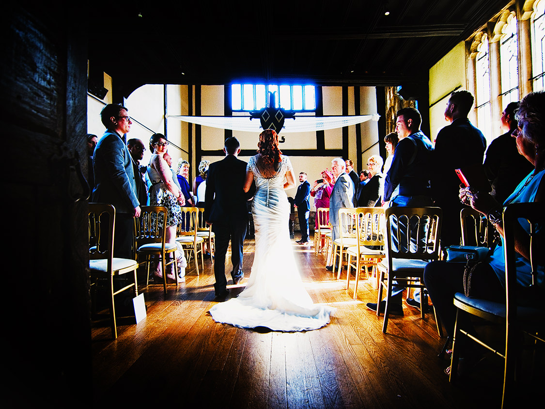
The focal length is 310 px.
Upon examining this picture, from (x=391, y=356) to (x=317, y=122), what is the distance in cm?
815

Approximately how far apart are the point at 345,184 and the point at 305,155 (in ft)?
27.7

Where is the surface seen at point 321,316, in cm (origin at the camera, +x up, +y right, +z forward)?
(-96, 42, 266)

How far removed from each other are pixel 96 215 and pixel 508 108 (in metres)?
3.31

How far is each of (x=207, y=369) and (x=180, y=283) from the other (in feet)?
7.87

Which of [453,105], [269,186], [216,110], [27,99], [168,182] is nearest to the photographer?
[27,99]

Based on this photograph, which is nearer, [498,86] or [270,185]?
[270,185]

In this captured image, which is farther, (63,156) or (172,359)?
(172,359)

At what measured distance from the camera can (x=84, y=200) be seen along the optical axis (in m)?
1.07

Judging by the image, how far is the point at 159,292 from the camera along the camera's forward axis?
358cm

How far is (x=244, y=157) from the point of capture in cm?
1290

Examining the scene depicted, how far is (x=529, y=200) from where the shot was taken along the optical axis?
4.26 ft

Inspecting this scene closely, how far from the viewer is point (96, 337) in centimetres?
230

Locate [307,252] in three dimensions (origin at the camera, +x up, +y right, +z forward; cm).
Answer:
(-104, 78, 680)

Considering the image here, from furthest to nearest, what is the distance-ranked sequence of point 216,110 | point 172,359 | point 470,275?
point 216,110 → point 172,359 → point 470,275

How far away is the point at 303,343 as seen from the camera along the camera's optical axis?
216cm

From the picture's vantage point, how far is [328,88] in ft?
42.3

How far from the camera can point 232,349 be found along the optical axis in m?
2.07

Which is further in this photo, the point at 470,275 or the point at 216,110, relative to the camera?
the point at 216,110

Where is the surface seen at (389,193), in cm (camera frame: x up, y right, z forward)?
(11, 113, 300)

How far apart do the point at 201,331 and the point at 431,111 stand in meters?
5.98

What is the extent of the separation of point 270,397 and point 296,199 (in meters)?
7.01

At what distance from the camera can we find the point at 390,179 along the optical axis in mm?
2880
